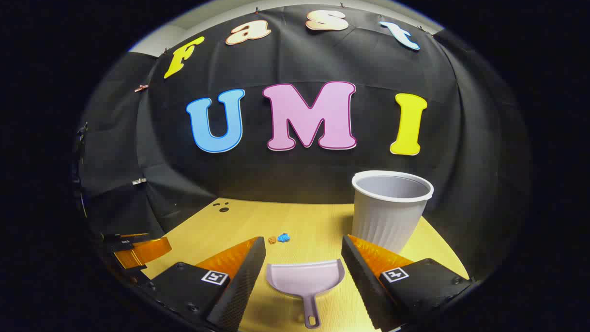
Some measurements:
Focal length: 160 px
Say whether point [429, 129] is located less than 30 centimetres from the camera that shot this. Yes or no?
No
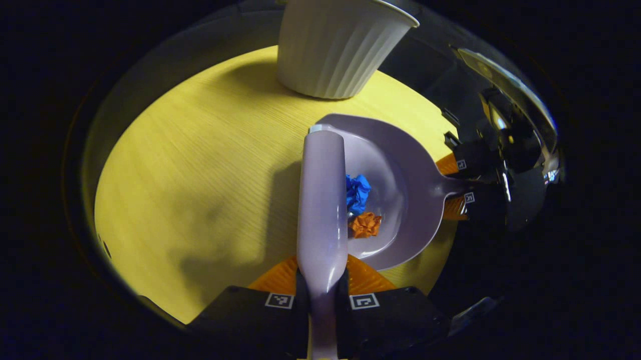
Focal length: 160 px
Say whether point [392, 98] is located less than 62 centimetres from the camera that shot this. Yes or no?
Yes
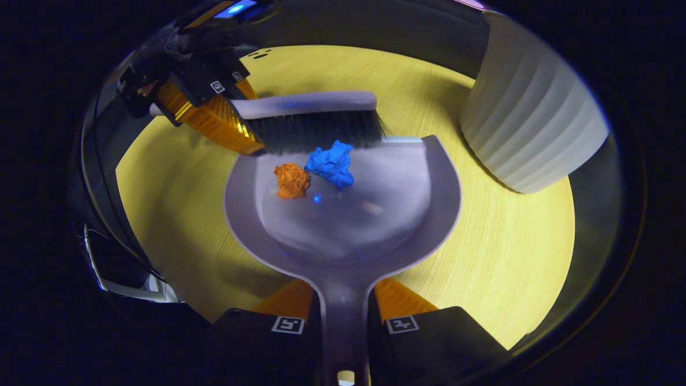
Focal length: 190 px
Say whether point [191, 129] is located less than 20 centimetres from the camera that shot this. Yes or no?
No
